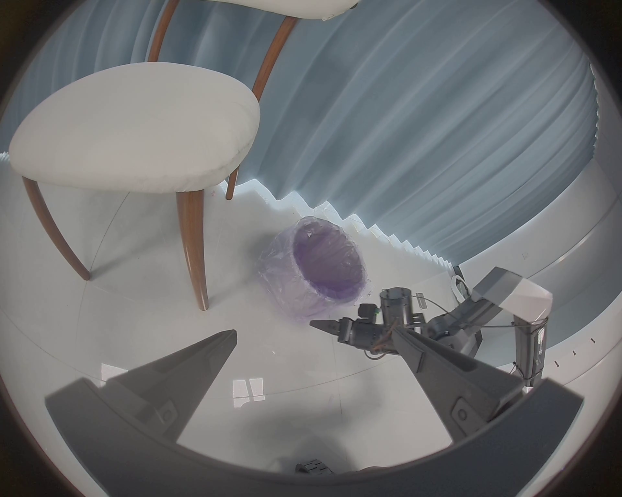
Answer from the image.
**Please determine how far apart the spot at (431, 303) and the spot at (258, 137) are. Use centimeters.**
152.5 centimeters

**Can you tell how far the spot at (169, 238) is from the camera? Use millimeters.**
428 millimeters

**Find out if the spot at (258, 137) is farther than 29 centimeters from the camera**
yes

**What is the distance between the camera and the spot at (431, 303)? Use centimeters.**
110.8 centimeters

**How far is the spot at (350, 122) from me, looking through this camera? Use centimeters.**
51.3 centimeters

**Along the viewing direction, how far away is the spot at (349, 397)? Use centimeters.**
46.6 centimeters

